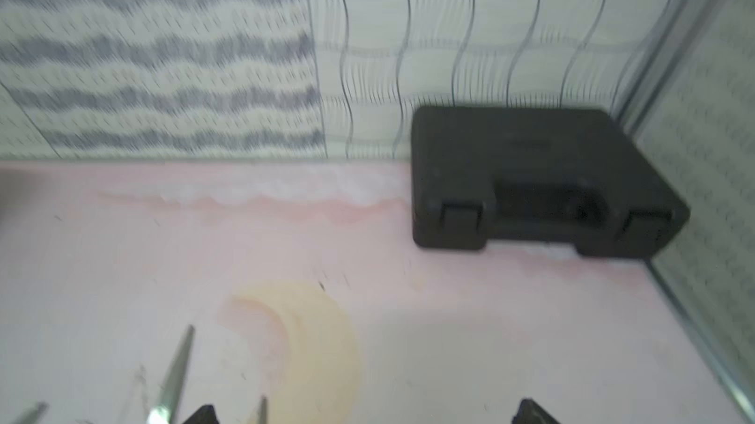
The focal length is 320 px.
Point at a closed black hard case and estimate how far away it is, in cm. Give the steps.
Pixel: (535, 178)
Edge pixels: (411, 173), (671, 187)
Size in pixels = sqrt((671 - 411)**2 + (187 - 173)**2) = 260 px
Actual size ~ 23.0 cm
Distance = focal length * actual size / size in pixels = 320 * 23.0 / 260 = 28.3 cm
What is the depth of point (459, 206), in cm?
28.0
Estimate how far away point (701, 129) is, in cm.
30.9
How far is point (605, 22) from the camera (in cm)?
35.1
